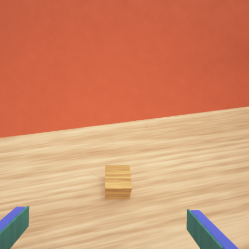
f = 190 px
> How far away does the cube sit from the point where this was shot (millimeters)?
Approximately 206 mm.
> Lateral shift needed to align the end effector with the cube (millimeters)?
Maybe 9 mm to the right.
